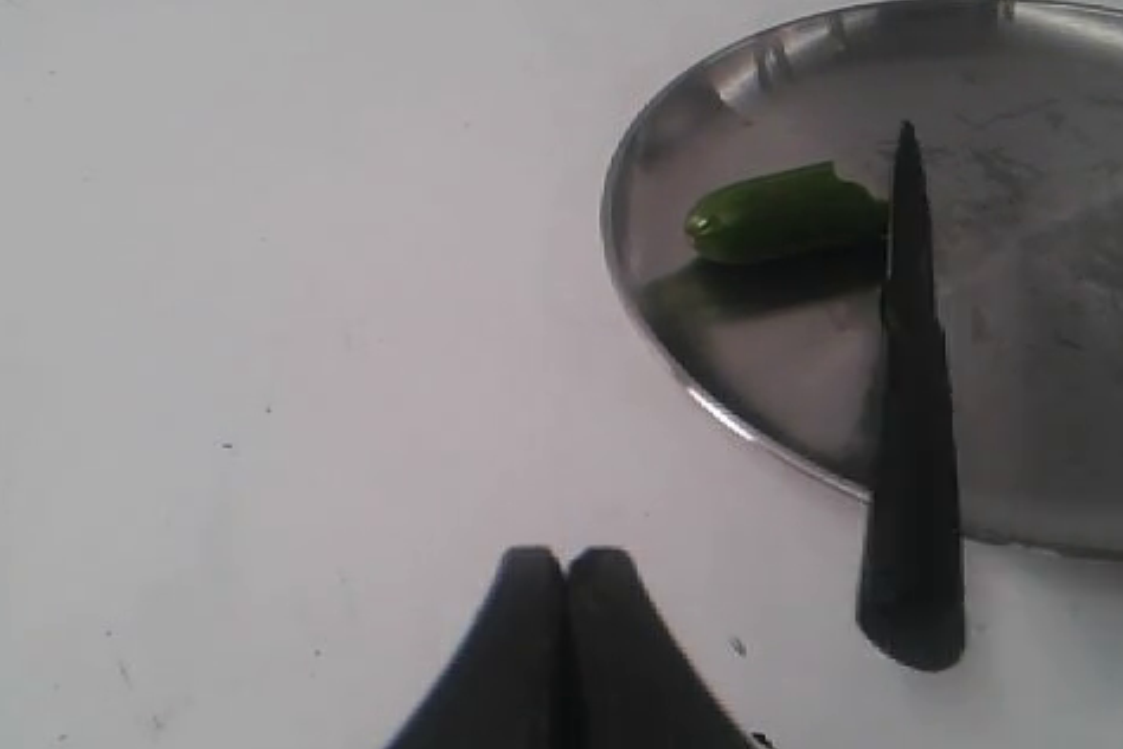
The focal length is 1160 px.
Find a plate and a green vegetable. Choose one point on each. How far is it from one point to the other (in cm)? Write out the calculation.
Plate: pixel (1119, 159), depth ~ 38.6 cm
Green vegetable: pixel (804, 209), depth ~ 34.6 cm
Offset across the image ~ 11.3 cm
Depth offset = 38.6 - 34.6 = 4.0 cm
Straight-line distance = sqrt(offset across the image**2 + depth offset**2) = sqrt(11.3**2 + 4.0**2) = 12.0 cm
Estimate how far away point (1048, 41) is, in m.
0.439
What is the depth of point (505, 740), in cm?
8.1
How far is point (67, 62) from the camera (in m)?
0.489
